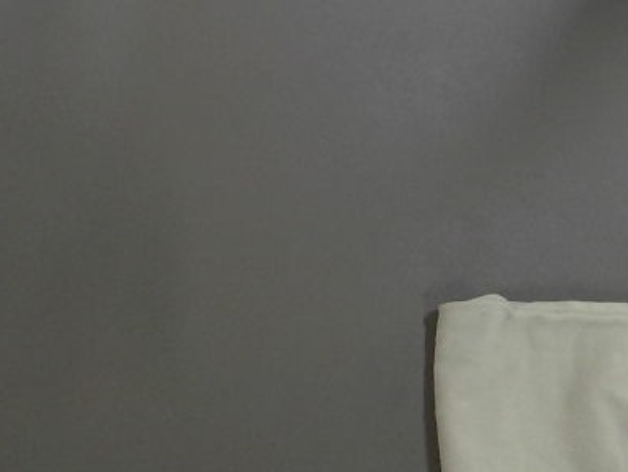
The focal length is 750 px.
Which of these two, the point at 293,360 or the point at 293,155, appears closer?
the point at 293,360

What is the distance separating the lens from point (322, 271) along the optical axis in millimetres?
315

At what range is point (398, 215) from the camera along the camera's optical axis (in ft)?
1.092

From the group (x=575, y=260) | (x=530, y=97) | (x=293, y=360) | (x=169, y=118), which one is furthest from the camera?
(x=530, y=97)

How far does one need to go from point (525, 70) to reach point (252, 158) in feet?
0.498

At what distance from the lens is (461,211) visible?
34.1cm

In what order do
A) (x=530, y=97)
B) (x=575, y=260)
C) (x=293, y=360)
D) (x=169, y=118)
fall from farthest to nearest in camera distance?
(x=530, y=97)
(x=575, y=260)
(x=169, y=118)
(x=293, y=360)

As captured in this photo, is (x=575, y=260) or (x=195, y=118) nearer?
(x=195, y=118)

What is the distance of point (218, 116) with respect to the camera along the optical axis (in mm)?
328

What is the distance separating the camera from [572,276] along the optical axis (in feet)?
1.126

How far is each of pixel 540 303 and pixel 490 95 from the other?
4.09 inches

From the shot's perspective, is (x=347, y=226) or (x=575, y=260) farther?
(x=575, y=260)

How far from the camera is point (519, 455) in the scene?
30.3 cm

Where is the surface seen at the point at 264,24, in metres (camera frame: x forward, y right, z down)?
(0.351, -0.023, -0.101)

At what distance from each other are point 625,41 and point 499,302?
0.173m

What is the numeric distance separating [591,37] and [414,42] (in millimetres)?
100

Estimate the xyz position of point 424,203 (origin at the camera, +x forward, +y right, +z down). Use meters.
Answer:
(0.338, 0.049, -0.015)

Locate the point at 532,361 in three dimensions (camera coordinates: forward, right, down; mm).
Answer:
(322, 90, 52)

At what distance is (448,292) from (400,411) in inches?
2.19

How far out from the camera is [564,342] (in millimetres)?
330

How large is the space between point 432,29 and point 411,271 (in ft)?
0.423

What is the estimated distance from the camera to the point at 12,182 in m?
0.296

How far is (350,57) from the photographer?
1.170ft
